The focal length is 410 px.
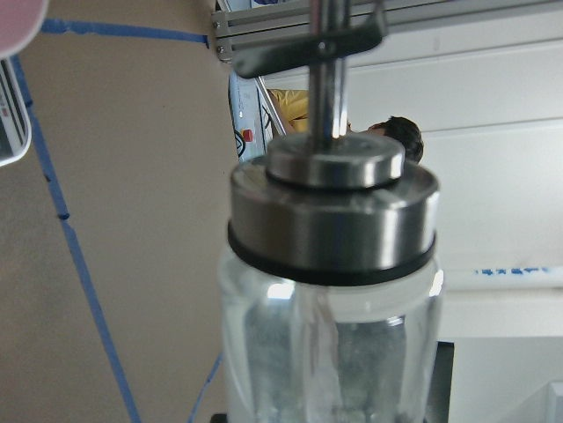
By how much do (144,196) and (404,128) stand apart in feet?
4.061

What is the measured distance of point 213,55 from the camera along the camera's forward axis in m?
0.584

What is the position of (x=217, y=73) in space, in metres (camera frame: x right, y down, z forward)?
(-0.095, -0.201, 0.598)

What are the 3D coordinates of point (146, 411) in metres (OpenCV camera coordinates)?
(-0.123, 0.181, 0.367)

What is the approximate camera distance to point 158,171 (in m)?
0.419

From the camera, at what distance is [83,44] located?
1.046 feet

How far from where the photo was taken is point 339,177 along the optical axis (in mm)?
208

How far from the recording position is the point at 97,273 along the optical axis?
31.7cm

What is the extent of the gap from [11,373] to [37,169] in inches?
4.96

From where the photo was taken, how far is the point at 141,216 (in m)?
0.383

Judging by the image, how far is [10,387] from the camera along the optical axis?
23.6cm

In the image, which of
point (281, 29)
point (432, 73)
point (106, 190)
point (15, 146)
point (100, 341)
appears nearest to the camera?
point (15, 146)

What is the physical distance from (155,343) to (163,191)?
0.151 meters

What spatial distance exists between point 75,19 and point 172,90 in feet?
0.505

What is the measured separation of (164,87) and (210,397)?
370 mm

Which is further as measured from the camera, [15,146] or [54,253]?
[54,253]

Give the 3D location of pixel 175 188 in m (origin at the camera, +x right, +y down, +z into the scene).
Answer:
(-0.119, -0.024, 0.453)

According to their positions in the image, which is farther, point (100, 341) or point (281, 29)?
point (281, 29)

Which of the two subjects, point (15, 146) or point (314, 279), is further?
point (15, 146)

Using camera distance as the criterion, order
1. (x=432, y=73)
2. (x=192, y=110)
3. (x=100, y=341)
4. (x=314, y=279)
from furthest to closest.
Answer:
(x=432, y=73) > (x=192, y=110) > (x=100, y=341) > (x=314, y=279)

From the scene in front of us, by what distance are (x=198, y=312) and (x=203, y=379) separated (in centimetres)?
8.0

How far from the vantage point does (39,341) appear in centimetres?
25.9

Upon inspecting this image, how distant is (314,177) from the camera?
0.210 m
